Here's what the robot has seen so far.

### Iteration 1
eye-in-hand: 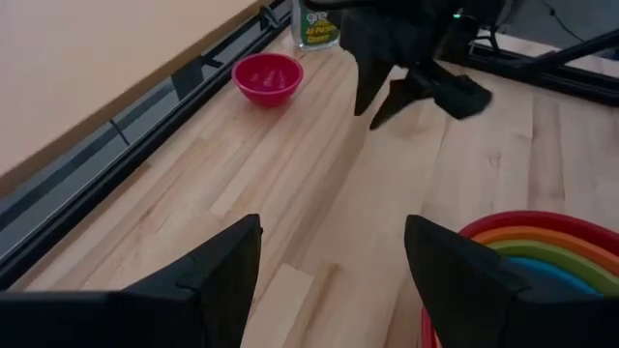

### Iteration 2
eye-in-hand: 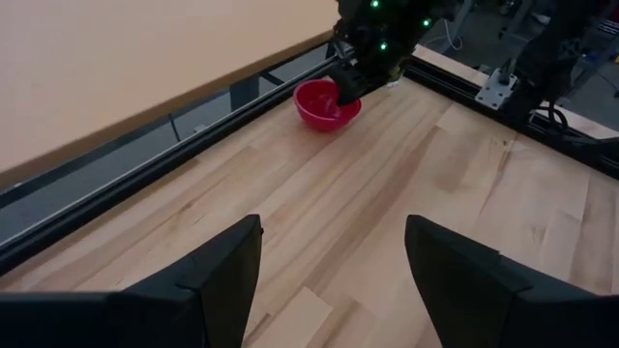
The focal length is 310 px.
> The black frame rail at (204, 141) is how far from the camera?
49.2 cm
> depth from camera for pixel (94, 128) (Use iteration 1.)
46.8 cm
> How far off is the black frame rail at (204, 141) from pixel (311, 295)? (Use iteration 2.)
28.6 cm
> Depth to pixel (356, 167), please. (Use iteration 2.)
51.8 cm
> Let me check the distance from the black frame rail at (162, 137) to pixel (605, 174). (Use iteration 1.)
70.2 cm
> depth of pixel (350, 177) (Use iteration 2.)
50.1 cm
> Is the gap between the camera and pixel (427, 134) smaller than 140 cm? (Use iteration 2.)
Yes
